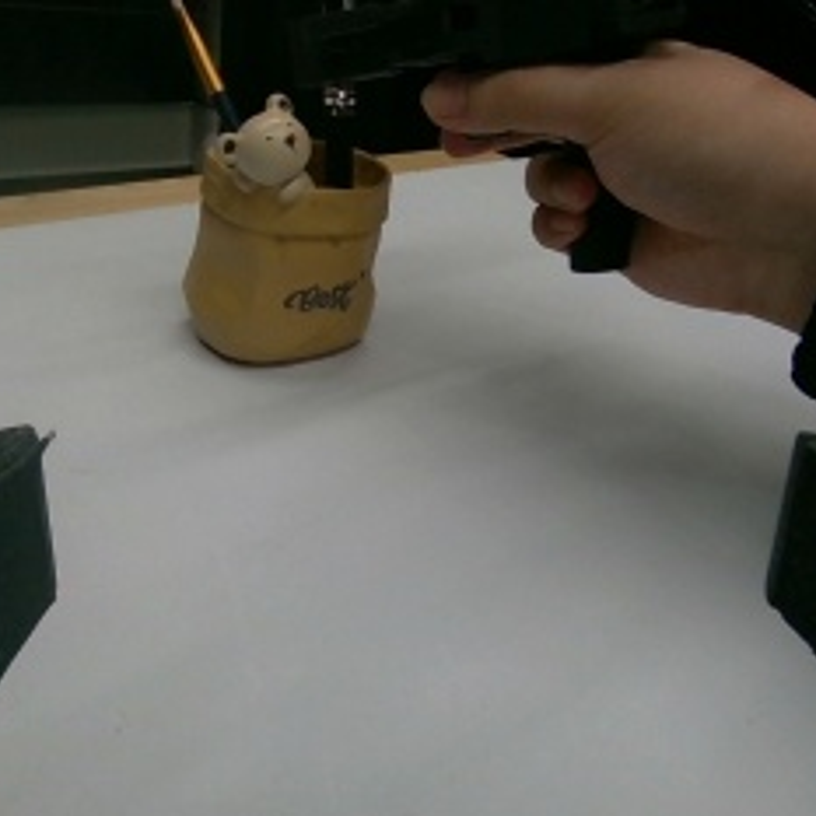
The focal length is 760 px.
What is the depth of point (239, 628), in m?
0.211
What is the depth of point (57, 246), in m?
0.399
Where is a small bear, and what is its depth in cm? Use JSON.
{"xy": [267, 152], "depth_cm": 26.8}
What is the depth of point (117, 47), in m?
1.752
